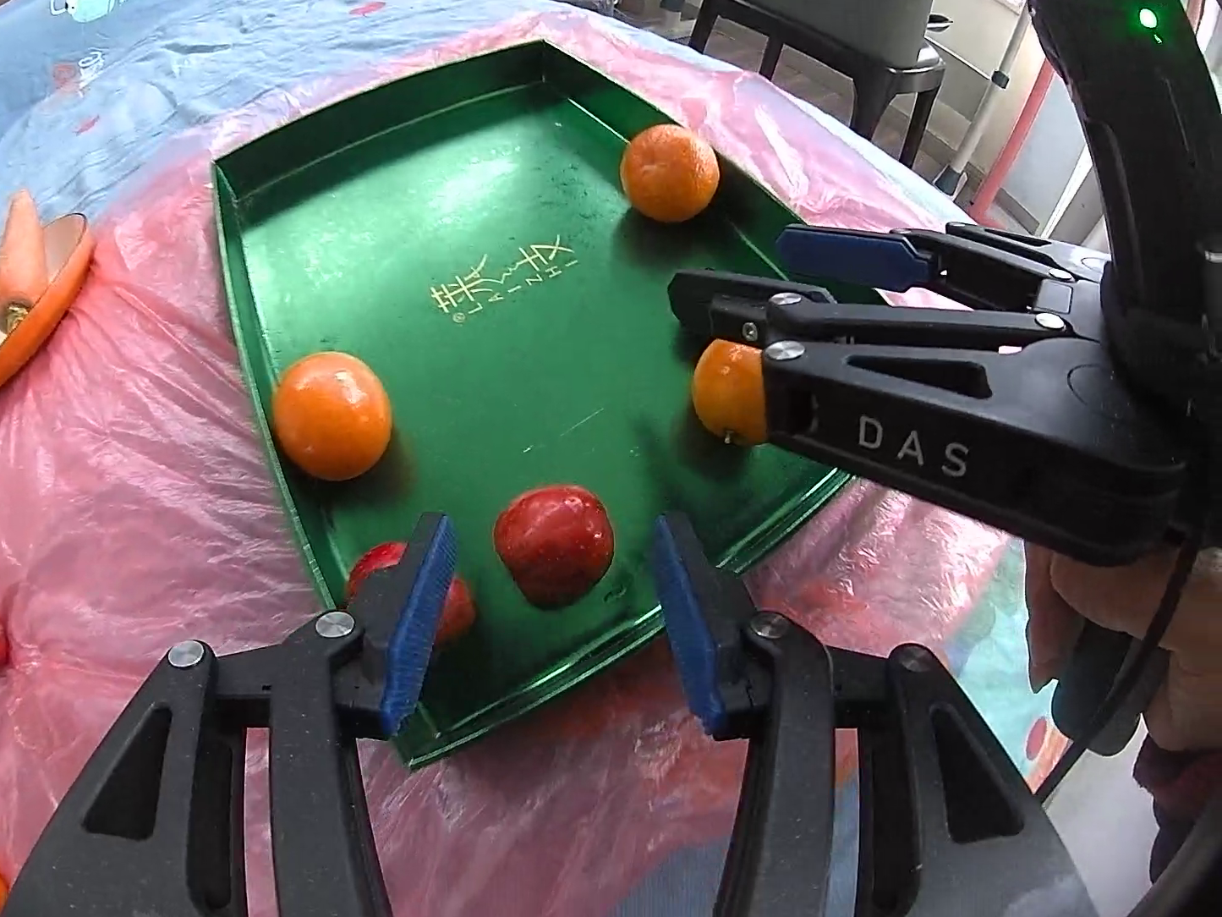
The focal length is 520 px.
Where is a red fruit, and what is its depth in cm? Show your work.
Position in the image: (556, 544)
Edge pixels: (527, 492), (587, 591)
Size in the image = sqrt((587 - 527)^2 + (591 - 492)^2) = 116 px
Actual size ≈ 3.3 cm
Depth = focal length * actual size / size in the image = 520 * 3.3 / 116 = 14.8 cm
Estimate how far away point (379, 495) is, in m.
0.165
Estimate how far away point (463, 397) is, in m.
0.184
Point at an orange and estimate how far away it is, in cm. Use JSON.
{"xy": [331, 410], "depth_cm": 14.7}
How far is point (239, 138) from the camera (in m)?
0.250
